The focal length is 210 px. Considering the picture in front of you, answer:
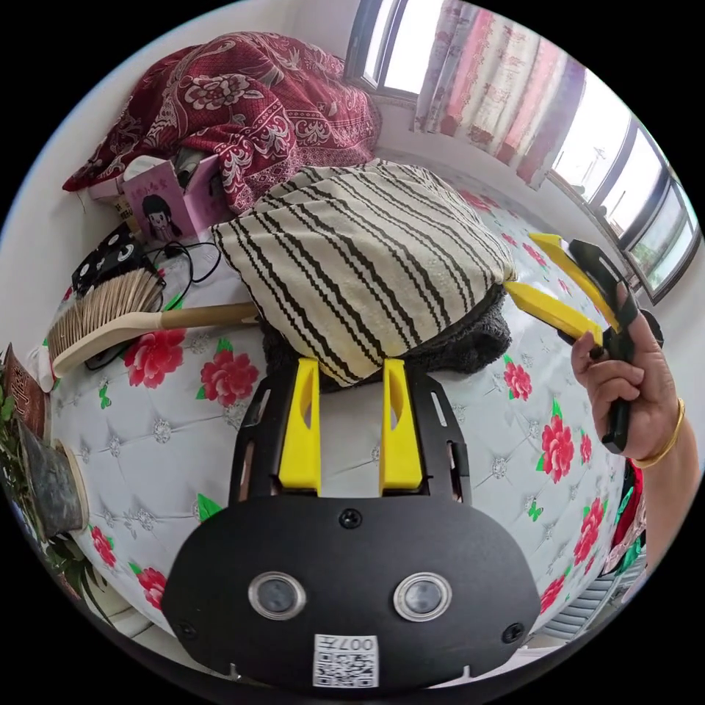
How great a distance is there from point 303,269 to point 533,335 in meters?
0.461

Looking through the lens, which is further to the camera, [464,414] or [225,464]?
[464,414]

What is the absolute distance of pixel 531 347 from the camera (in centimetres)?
31.9

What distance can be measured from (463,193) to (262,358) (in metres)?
0.974

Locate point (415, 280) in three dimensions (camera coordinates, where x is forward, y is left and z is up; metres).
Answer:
(0.124, -0.039, 0.051)

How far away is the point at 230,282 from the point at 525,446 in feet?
1.679

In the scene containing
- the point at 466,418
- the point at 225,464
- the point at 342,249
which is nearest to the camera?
the point at 342,249

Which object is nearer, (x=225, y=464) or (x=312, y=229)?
(x=312, y=229)

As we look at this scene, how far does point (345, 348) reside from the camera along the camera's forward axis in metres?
0.130

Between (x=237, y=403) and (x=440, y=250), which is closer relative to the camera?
(x=440, y=250)

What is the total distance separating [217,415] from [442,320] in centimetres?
23.9

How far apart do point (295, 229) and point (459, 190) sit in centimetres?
93.2

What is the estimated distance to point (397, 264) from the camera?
12.2 centimetres

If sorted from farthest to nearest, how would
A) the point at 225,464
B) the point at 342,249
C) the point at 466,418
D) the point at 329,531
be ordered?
the point at 466,418
the point at 225,464
the point at 342,249
the point at 329,531

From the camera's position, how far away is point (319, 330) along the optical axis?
0.418 ft

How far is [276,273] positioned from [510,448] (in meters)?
0.345

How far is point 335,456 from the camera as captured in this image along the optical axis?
20.0 centimetres

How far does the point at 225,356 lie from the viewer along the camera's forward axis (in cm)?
22.4

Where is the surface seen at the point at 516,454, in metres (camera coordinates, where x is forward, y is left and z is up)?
(0.226, -0.235, -0.136)

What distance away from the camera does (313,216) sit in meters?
0.134

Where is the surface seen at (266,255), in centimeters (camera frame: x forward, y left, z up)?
(13.1, 6.3, 7.6)

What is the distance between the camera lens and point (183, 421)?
0.184 m

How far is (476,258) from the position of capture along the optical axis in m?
0.133
